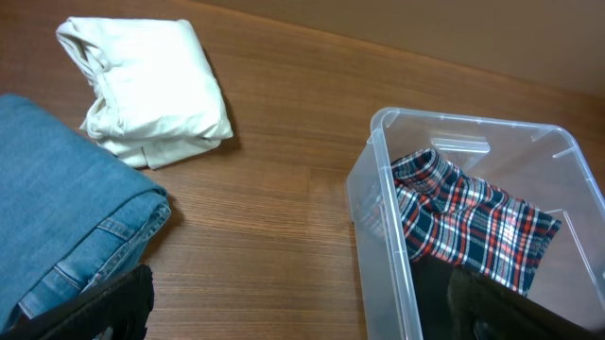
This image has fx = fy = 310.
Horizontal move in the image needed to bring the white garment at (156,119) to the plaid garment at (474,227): right.
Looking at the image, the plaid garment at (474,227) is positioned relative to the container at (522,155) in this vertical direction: down.
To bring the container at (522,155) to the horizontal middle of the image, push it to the left.
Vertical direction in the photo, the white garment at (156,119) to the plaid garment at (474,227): down.
